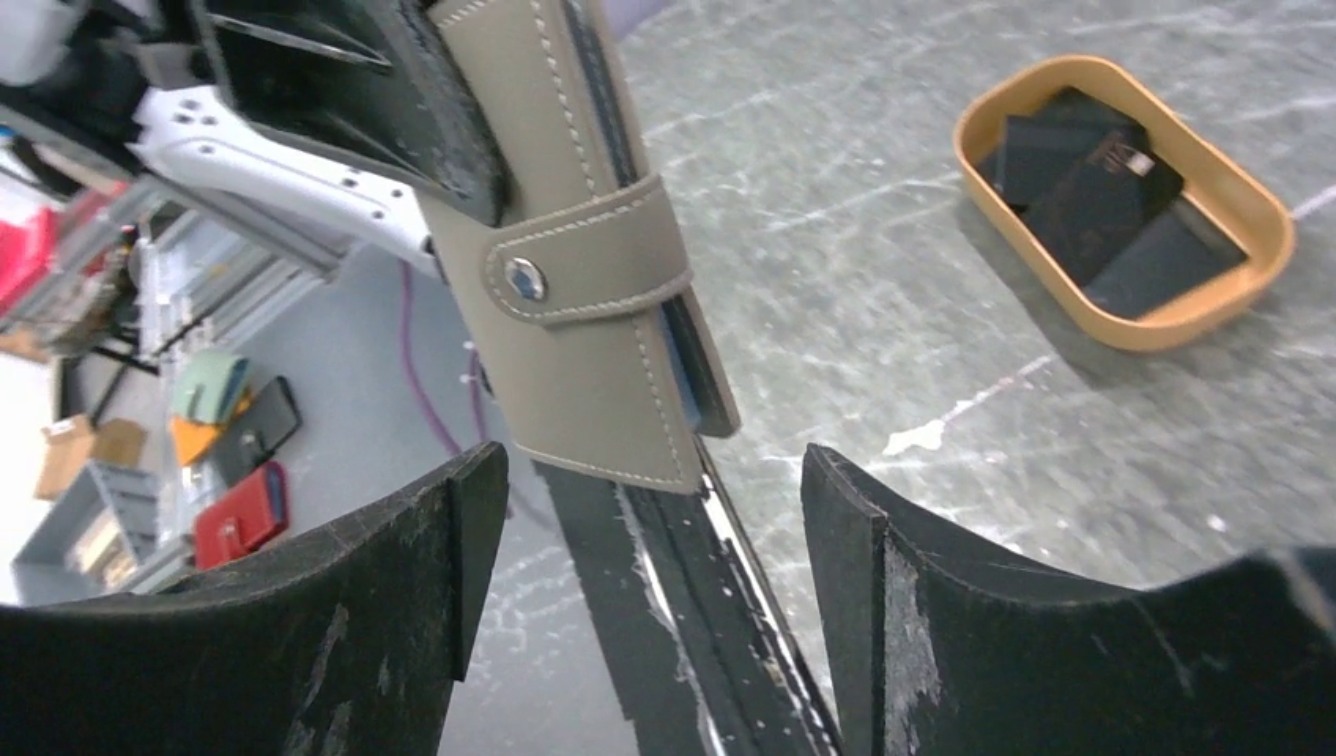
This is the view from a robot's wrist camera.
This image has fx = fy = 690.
Between the orange oval tray and the card holder, the one lying at greater depth is the orange oval tray.
A grasp on the orange oval tray requires a jaw opening of about 118 mm.
Straight-line distance, the card holder near column 571, row 298 to the orange oval tray near column 998, row 115: 411 mm.
